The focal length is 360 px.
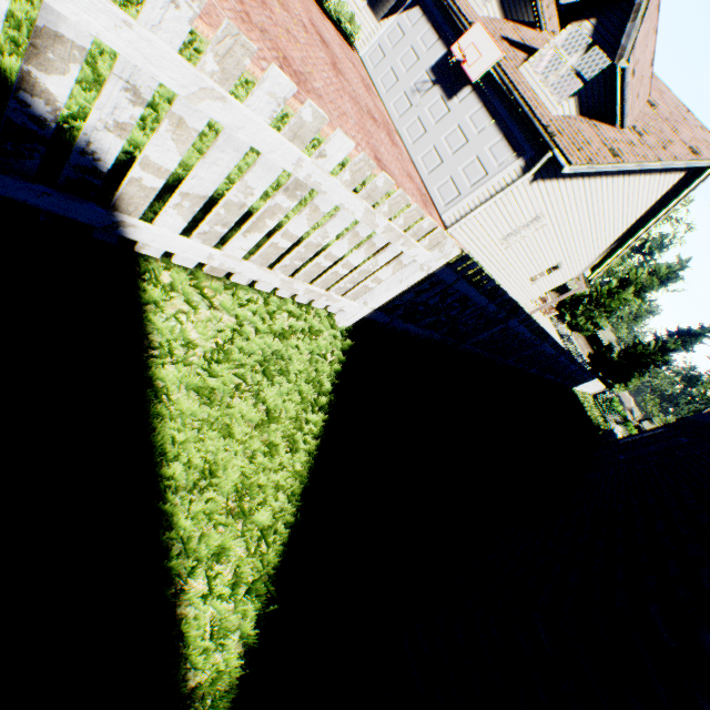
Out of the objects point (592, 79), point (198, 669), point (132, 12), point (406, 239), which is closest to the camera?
point (198, 669)

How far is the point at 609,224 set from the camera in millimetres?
14070

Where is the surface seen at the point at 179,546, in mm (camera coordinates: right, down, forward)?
(-810, 882, 1636)

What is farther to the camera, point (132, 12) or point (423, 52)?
point (423, 52)

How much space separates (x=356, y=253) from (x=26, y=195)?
1.83 metres

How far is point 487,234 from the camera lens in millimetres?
12023

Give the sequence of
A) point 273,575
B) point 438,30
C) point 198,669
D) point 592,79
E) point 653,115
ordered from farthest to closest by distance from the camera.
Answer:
point 438,30 → point 653,115 → point 592,79 → point 273,575 → point 198,669

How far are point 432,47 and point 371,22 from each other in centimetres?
347

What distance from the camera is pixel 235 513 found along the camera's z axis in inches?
73.7

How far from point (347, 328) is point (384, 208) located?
4.83 feet

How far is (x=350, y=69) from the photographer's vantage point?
38.5ft

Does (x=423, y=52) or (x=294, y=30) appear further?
(x=423, y=52)

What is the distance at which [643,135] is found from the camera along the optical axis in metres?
10.8

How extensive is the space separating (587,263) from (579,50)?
8966mm

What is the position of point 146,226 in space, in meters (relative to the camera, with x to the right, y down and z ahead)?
(-1.09, -0.67, 1.85)

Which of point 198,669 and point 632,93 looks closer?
point 198,669

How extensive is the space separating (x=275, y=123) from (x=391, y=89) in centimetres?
1153

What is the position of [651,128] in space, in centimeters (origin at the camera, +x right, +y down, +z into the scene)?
(926, -708, 1108)

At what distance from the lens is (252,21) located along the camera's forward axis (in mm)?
6277

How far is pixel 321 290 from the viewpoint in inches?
116

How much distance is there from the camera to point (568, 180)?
420 inches

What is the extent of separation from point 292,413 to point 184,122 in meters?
1.71

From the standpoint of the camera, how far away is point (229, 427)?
2057mm
